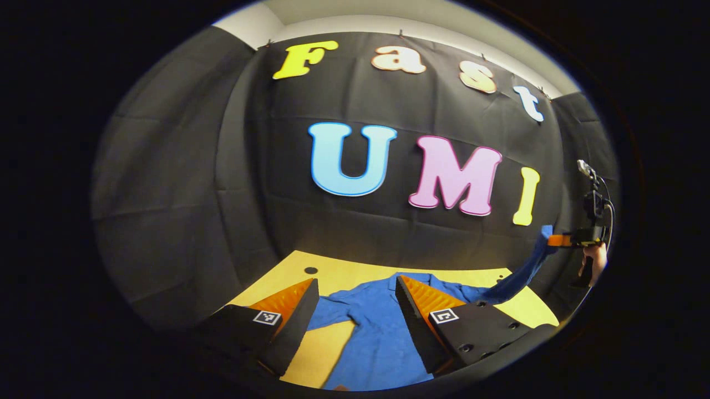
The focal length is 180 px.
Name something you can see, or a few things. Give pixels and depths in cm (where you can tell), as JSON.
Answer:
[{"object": "yellow table", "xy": [327, 347]}, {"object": "blue buttoned garment", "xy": [376, 338], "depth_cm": 31.1}]

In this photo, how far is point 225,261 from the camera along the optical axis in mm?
681

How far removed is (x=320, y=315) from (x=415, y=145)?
2.333ft

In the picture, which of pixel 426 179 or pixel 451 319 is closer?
pixel 451 319

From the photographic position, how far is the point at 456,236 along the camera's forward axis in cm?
64.9

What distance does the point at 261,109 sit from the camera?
637 millimetres

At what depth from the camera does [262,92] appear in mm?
605

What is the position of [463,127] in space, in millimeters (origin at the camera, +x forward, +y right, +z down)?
(550, 436, -354)

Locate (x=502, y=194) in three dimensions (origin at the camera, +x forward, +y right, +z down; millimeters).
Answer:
(560, 623, -49)

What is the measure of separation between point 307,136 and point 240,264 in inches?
32.09

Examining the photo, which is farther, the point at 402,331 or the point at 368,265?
the point at 368,265

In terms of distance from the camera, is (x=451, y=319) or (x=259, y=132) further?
(x=259, y=132)

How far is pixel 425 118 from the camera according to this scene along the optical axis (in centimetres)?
57.4

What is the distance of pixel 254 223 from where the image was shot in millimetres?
788

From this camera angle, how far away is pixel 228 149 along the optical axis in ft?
2.041

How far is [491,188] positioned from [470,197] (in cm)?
11.5

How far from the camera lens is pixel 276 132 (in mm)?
663

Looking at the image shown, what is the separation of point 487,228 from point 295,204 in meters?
0.845
